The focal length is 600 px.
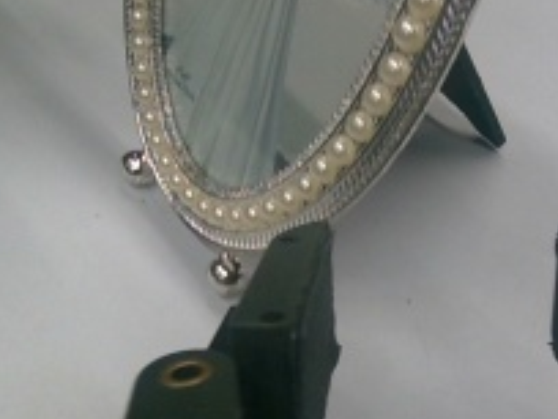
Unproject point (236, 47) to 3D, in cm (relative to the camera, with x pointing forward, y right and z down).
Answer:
(17.2, -1.1, -4.5)

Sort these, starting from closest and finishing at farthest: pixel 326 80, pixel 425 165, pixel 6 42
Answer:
pixel 326 80 → pixel 425 165 → pixel 6 42

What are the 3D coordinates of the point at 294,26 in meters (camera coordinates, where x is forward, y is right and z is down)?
(0.155, 0.005, -0.047)

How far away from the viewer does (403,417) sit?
16.2cm

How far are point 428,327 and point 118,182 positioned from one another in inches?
4.65

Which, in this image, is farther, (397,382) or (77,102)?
(77,102)

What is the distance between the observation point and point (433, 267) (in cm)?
19.6

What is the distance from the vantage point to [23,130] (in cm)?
23.9

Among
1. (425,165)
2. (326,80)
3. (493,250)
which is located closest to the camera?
(326,80)

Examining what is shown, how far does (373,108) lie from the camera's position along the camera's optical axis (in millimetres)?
133

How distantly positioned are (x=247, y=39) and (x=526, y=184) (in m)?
0.123

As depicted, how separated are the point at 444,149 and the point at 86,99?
0.142 m

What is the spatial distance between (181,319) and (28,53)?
0.148 meters

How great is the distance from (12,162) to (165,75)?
6.9 centimetres

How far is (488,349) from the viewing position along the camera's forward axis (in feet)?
0.574

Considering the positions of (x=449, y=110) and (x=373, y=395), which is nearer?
(x=373, y=395)

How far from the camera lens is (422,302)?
0.186 metres

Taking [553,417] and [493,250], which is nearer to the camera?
[553,417]

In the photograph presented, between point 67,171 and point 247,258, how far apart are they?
7.5 centimetres

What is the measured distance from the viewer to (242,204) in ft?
0.565

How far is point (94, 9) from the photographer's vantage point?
0.292 m

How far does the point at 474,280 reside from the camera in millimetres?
192

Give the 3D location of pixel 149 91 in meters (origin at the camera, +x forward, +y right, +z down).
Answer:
(0.202, -0.040, -0.037)
